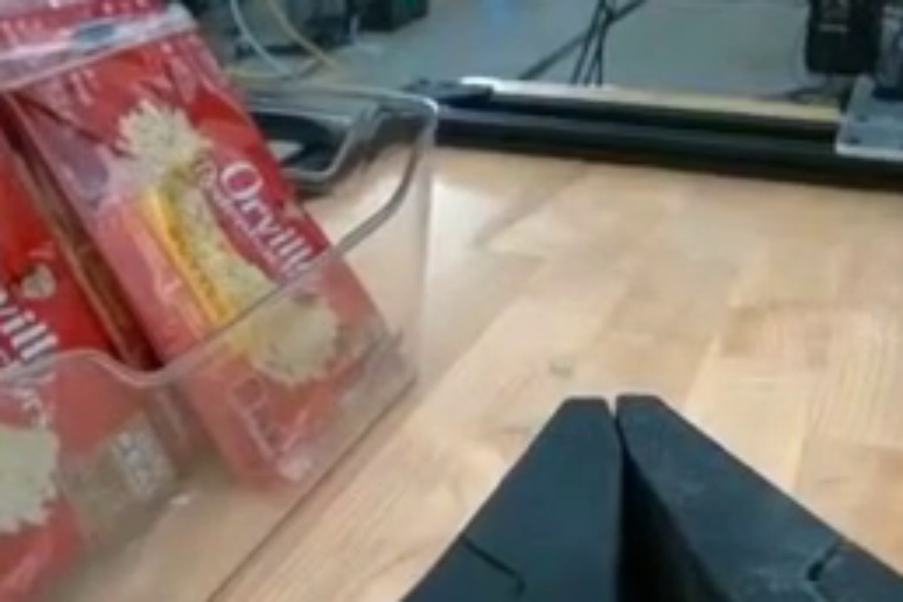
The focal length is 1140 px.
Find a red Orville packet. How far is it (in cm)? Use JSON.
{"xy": [138, 127], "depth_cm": 39.0}
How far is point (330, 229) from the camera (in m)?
0.606
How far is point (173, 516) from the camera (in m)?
0.364
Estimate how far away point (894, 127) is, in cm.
68.6
